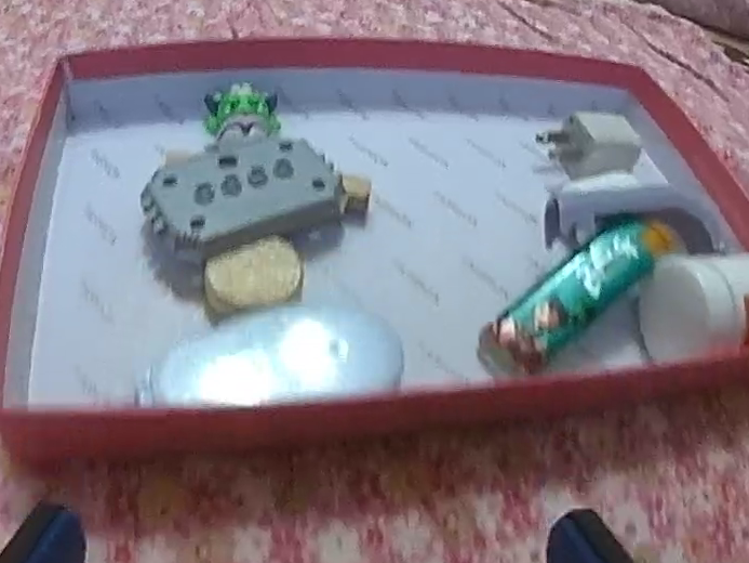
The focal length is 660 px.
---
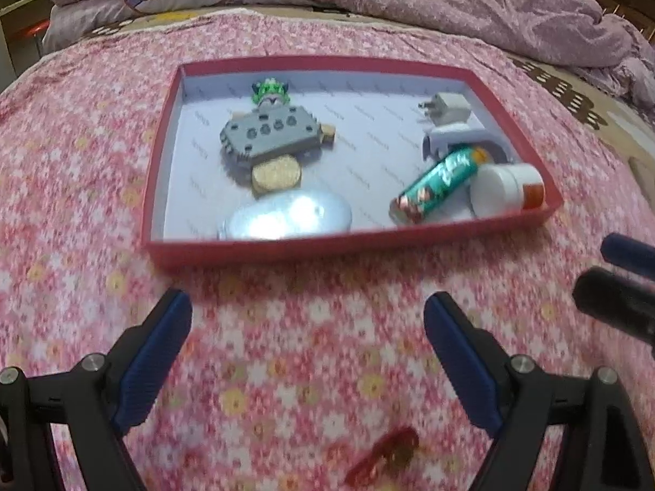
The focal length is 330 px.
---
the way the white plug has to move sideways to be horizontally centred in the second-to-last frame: left.
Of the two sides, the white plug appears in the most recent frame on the right.
